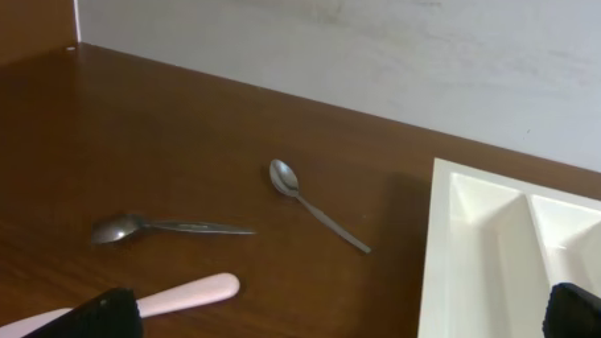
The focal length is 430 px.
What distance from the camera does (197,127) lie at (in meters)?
0.530

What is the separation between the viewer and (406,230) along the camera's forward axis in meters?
0.402

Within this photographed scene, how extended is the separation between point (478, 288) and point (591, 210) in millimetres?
139

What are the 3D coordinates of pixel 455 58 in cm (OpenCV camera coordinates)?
(20.3, -14.5, 54.0)

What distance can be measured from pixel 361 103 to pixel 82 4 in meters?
0.477

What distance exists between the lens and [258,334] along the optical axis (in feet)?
0.960

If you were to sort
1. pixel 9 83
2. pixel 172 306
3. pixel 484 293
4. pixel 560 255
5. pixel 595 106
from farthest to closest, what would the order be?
pixel 9 83 > pixel 595 106 > pixel 560 255 > pixel 484 293 > pixel 172 306

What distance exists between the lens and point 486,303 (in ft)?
1.086

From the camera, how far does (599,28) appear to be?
0.463 metres

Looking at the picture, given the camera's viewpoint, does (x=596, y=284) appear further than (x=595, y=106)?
No

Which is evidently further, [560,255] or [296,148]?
[296,148]

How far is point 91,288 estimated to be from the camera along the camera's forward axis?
1.029 ft

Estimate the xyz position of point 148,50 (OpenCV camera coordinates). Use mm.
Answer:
(-240, -190, 708)

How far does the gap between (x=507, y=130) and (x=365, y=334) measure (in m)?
0.389

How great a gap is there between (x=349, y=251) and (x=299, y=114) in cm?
27.1

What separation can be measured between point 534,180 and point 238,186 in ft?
1.180

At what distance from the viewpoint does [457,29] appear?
1.715 feet

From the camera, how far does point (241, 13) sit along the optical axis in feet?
2.043

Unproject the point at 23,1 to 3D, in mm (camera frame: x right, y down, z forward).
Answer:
(-390, -238, 641)

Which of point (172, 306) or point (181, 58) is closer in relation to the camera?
point (172, 306)

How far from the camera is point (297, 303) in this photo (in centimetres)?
31.8

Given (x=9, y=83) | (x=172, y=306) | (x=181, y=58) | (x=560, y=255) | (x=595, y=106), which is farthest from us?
(x=181, y=58)

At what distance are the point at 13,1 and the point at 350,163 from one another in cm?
52.5
